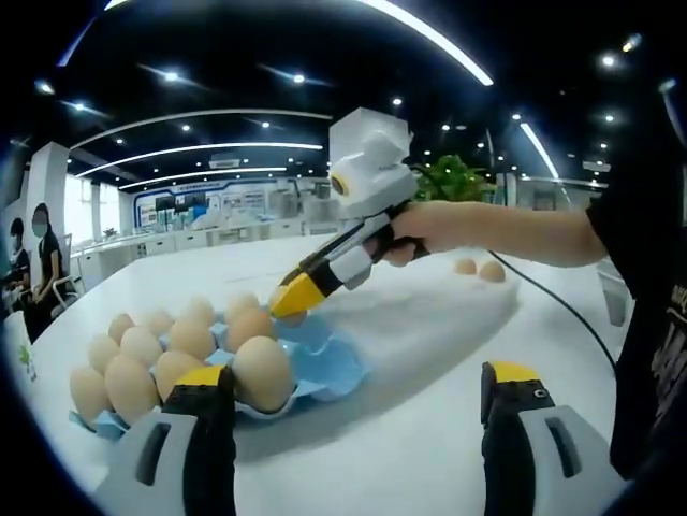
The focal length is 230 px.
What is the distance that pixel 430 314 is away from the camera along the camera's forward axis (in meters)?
0.21

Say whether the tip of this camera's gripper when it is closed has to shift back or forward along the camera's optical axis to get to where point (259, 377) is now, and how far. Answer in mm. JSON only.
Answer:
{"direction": "back", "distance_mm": 20}

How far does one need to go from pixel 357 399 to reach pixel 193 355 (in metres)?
0.12

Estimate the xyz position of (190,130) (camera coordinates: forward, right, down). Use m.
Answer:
(3.033, -3.175, -2.560)

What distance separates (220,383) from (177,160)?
660.6 centimetres

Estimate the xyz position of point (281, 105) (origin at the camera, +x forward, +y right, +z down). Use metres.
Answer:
(3.078, -1.217, -2.654)

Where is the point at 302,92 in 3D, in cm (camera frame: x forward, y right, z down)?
(281.6, -80.9, -267.2)

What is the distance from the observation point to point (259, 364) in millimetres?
109

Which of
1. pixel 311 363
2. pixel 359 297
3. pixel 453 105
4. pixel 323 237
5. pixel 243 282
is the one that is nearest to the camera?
pixel 311 363

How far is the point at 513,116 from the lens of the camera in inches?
104.70

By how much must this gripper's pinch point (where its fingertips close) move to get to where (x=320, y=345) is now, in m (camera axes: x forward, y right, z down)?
(0.046, -0.023, 0.016)

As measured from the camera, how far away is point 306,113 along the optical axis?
3.41 meters

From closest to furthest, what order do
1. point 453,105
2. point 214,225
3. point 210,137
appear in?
point 214,225 → point 453,105 → point 210,137

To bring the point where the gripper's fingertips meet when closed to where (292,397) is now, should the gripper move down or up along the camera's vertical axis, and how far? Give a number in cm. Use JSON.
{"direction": "down", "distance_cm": 2.5}

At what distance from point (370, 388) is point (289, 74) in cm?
360.4

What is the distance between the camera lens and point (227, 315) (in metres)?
0.18

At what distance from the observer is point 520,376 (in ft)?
0.24

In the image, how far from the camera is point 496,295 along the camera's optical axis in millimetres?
244

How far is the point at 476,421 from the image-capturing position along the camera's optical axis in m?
0.11

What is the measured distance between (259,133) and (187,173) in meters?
2.44

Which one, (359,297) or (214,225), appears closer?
(359,297)

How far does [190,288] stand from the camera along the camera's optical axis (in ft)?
1.20

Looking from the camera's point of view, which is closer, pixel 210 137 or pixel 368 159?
pixel 368 159

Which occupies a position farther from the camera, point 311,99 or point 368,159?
point 311,99

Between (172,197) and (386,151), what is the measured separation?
6.02 m

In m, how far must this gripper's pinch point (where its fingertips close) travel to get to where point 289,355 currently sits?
0.04

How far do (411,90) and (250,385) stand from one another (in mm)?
3915
